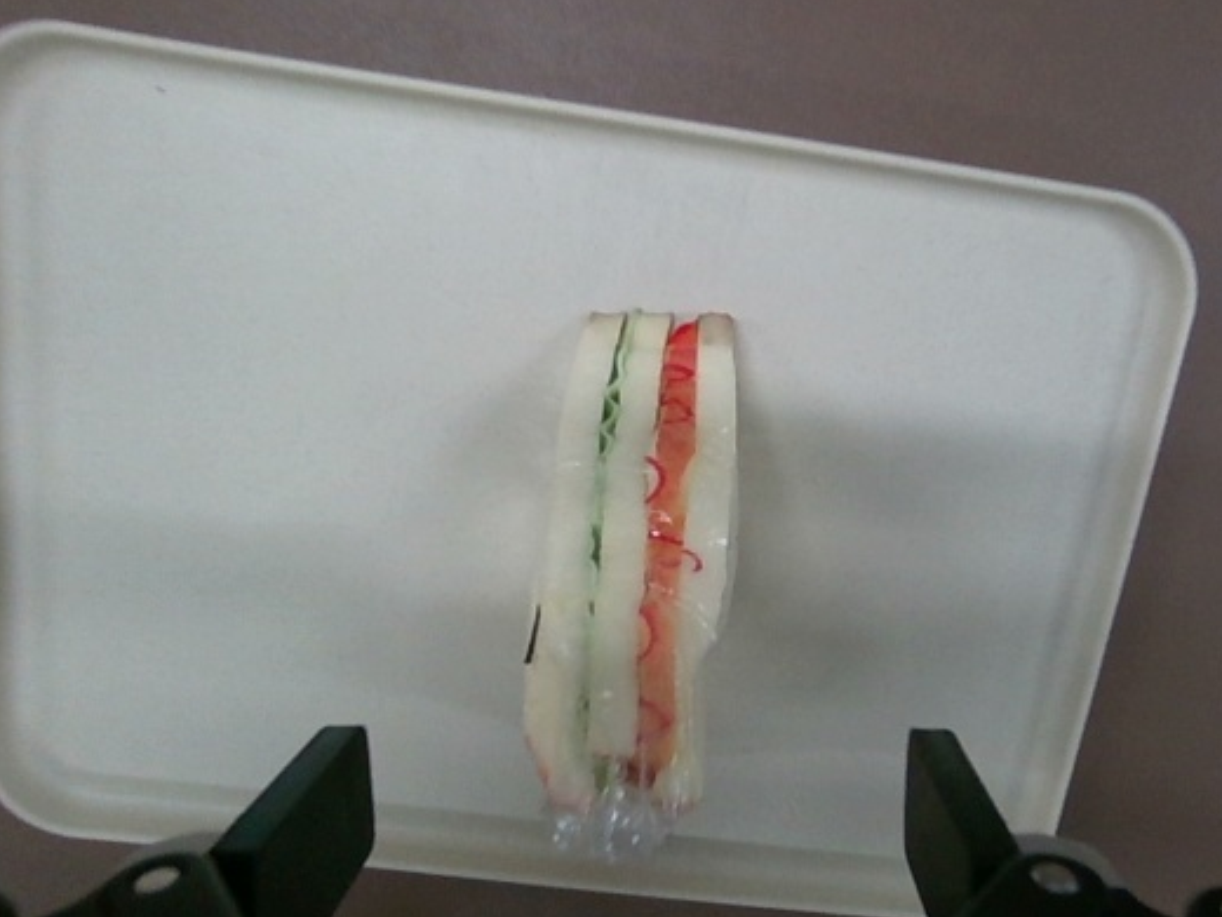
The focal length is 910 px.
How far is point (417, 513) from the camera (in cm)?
30.2
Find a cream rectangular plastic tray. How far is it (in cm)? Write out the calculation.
Location: (238, 344)
Edge pixels: (467, 875), (588, 108)
Apparent size = sqrt((588 - 467)^2 + (875 - 108)^2) = 776 px
Actual size: about 26.9 cm
Distance from the camera = focal length * actual size / apparent size = 910 * 26.9 / 776 = 31.5 cm
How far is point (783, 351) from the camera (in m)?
0.29
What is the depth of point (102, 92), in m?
0.27
